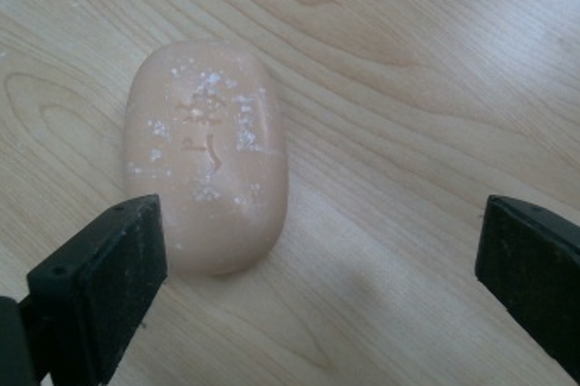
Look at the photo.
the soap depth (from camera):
12.4 centimeters
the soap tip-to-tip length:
8.4 centimeters
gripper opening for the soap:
5.5 centimeters
